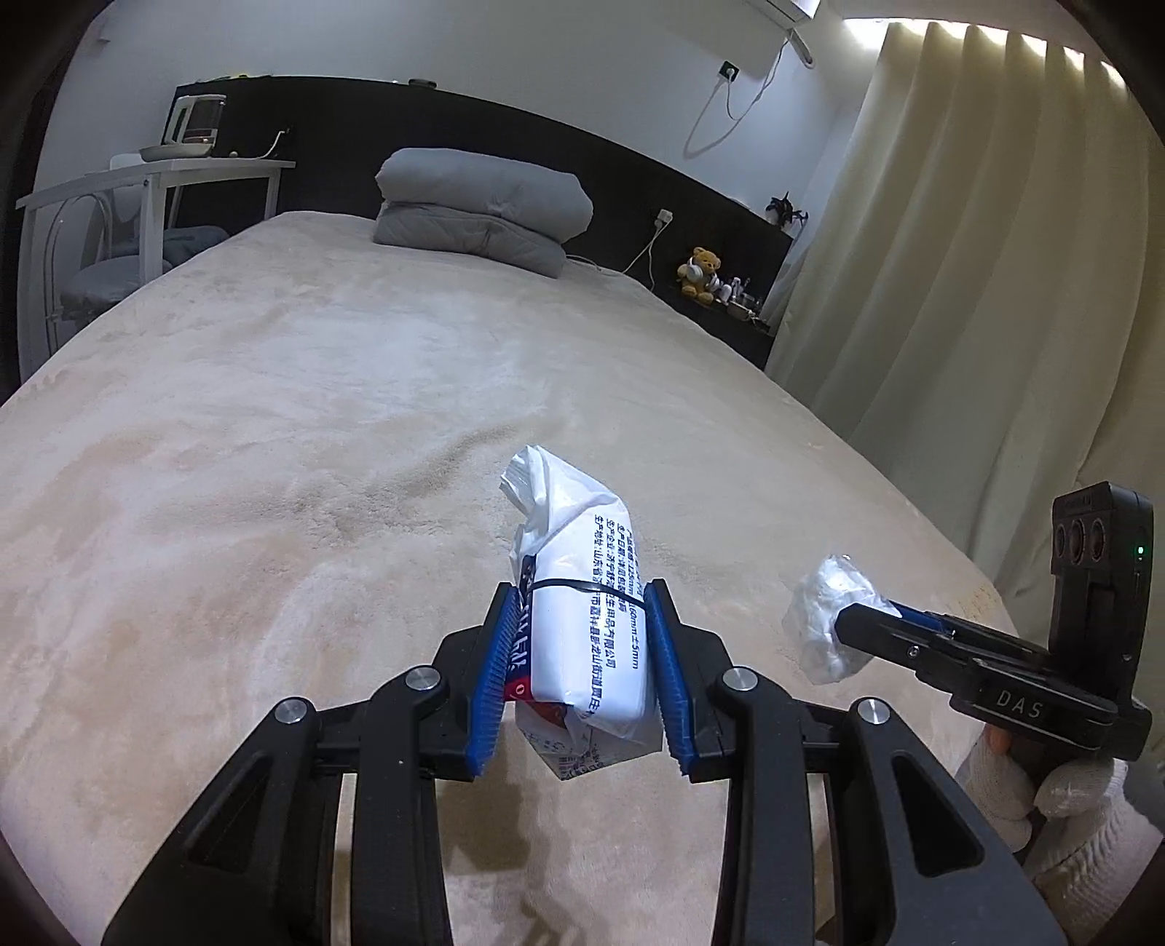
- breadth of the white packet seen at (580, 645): 1.1 inches
